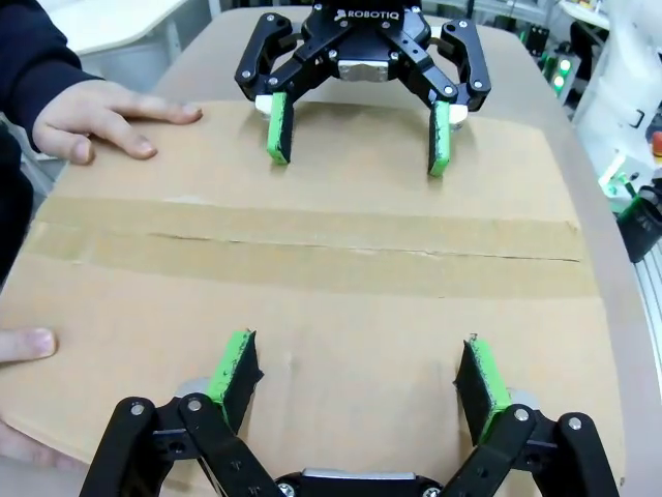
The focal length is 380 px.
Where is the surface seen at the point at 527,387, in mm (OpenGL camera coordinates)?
(83, -57, -138)

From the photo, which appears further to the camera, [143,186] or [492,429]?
[143,186]

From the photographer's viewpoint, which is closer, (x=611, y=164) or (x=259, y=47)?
(x=259, y=47)

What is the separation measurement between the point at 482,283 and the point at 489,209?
0.044 m

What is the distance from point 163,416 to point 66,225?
16.7 centimetres

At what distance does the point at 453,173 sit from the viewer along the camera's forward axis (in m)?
0.209

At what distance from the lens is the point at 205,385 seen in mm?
106

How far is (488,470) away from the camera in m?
0.071

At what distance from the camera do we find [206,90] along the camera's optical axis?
462 mm

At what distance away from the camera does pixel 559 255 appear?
0.582 ft

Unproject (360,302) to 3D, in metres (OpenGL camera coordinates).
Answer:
(0.013, -0.022, -0.169)

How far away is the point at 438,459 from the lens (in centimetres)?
12.2

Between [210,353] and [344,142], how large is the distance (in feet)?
0.490

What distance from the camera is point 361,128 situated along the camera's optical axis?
0.781 ft

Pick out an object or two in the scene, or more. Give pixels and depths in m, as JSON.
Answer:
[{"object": "smooth tan tape strip", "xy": [311, 260], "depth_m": 0.182}]

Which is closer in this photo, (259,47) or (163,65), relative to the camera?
(259,47)

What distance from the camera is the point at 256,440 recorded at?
0.134 metres

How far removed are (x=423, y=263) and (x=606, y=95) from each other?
1.712ft
